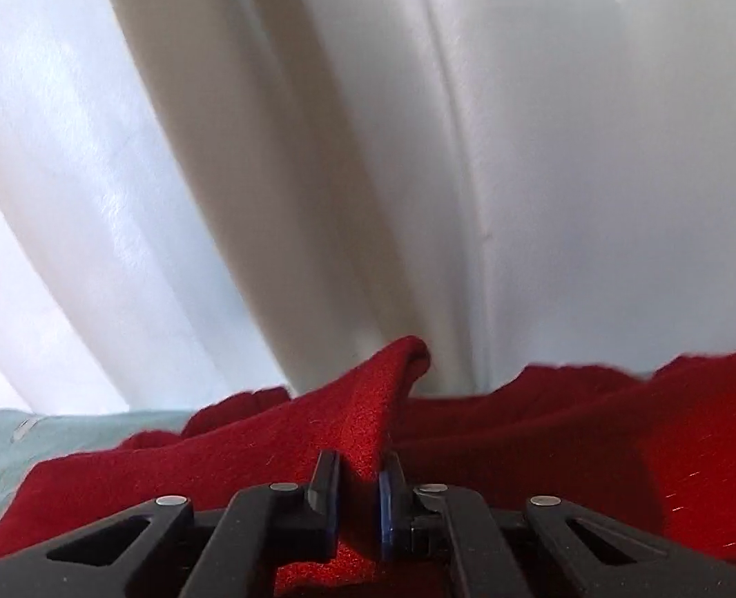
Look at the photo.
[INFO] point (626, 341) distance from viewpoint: 31.3 cm
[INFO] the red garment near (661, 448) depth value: 16.2 cm
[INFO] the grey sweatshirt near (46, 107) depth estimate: grey sweatshirt not found
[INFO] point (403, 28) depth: 24.9 cm
